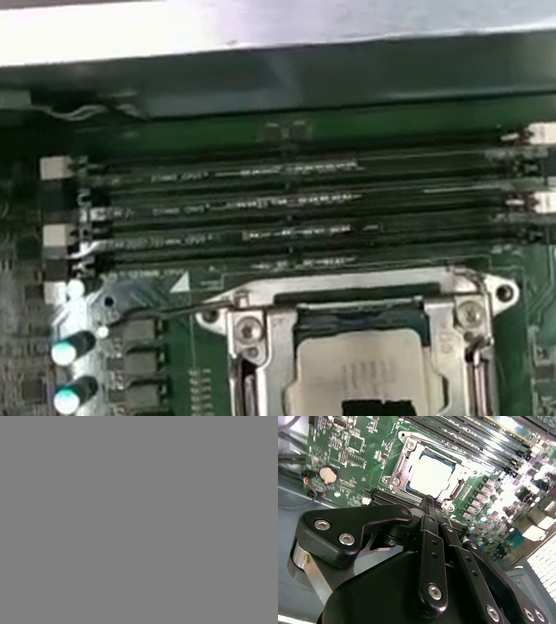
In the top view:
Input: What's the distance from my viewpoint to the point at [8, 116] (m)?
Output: 0.213 metres
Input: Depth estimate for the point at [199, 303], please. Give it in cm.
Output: 23.4 centimetres
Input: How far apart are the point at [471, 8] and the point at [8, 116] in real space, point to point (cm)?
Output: 16.7 centimetres
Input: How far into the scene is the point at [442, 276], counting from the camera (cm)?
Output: 22.6 centimetres
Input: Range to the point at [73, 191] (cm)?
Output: 22.2 centimetres
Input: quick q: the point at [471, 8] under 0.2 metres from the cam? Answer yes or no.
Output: Yes
